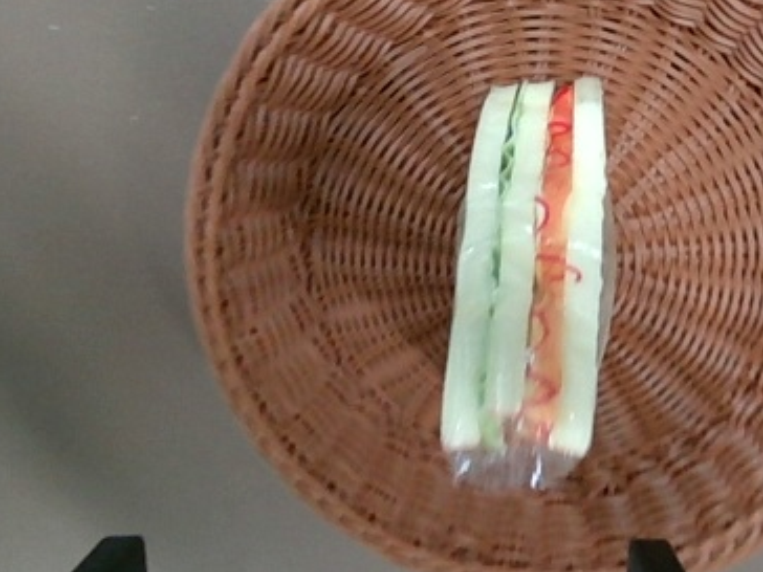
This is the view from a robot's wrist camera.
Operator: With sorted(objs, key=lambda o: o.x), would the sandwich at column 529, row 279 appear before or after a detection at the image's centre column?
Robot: after
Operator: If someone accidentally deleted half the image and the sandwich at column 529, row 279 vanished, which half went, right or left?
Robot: right
